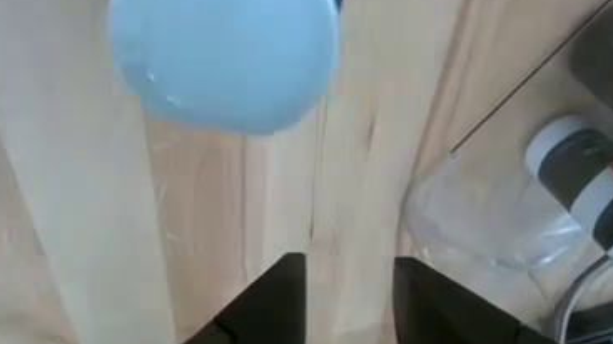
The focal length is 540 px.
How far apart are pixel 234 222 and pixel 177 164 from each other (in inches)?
1.65

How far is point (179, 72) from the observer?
77 millimetres

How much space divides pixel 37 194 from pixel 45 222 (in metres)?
0.014

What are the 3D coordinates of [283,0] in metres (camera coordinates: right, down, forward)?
(-0.003, -0.023, 0.074)

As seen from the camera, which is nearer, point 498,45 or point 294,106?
point 294,106

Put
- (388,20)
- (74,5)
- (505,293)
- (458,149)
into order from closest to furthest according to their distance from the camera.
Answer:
1. (74,5)
2. (388,20)
3. (458,149)
4. (505,293)

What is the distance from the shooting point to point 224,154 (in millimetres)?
203

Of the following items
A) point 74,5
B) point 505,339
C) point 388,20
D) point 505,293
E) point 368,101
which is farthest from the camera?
point 505,293

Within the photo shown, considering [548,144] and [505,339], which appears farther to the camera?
[548,144]

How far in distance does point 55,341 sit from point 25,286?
1.66 inches

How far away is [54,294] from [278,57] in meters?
0.189

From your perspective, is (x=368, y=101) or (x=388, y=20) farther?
(x=368, y=101)

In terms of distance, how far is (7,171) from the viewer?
178mm

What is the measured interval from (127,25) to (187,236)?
162 millimetres

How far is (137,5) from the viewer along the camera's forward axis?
0.233ft

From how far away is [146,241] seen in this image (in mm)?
219

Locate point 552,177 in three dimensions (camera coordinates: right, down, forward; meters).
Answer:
(0.108, 0.003, 0.240)

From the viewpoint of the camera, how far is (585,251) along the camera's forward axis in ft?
1.141

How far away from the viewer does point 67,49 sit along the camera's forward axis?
0.522 feet

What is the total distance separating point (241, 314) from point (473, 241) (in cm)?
24.2

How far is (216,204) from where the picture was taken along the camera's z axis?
218 millimetres

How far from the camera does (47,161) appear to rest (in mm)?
181

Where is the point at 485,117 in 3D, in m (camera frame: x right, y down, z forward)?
(0.077, -0.023, 0.235)
